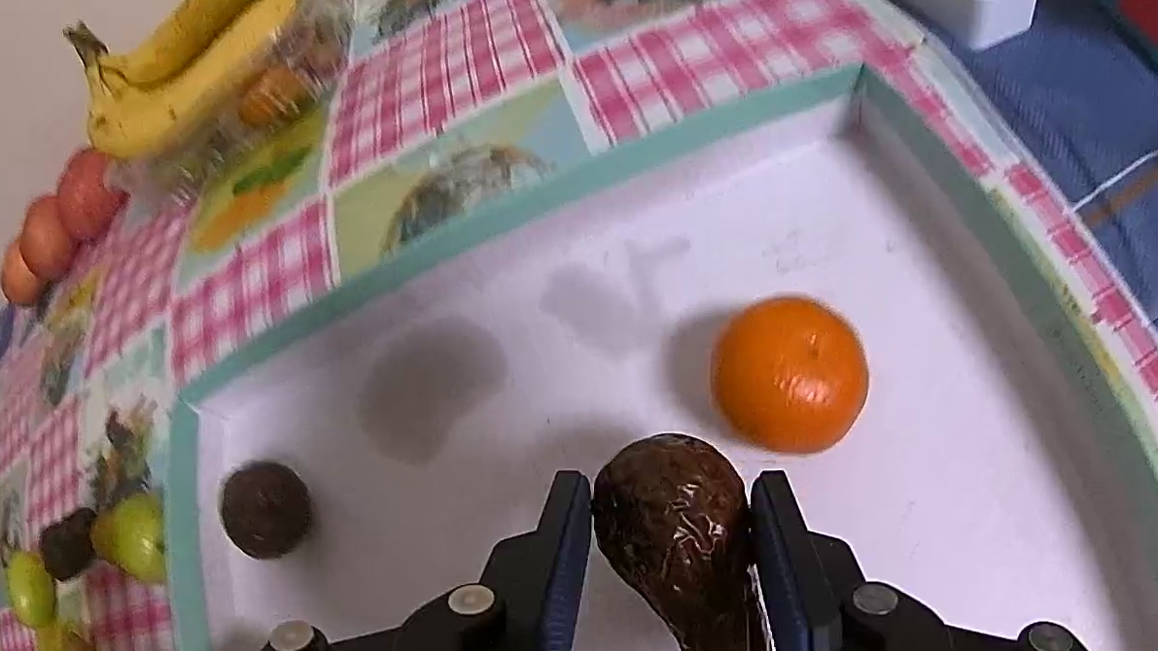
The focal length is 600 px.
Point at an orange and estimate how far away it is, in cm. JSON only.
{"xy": [789, 366], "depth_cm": 13.3}
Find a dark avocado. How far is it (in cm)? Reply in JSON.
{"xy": [669, 502], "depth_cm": 10.3}
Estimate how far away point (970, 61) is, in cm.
20.0
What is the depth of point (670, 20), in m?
0.232
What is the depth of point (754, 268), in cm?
18.2
